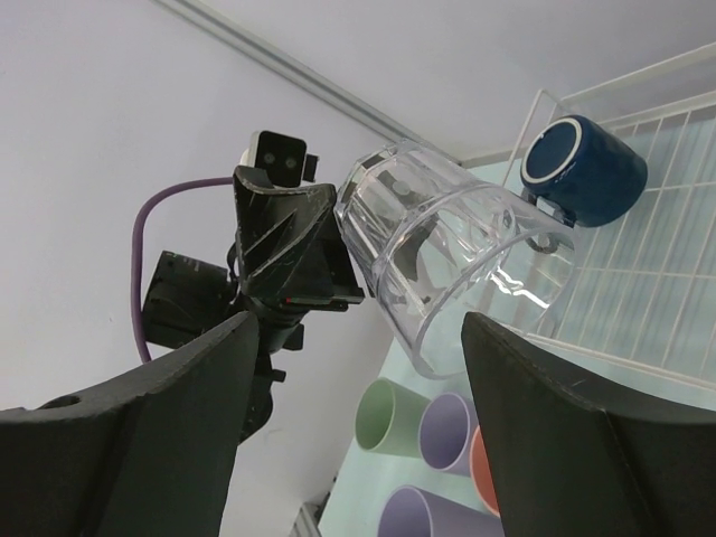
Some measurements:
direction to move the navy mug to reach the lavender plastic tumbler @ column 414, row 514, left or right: left
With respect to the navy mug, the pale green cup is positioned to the left in the frame.
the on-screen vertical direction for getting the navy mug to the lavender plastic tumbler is down
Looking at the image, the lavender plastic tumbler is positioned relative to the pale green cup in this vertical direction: down.
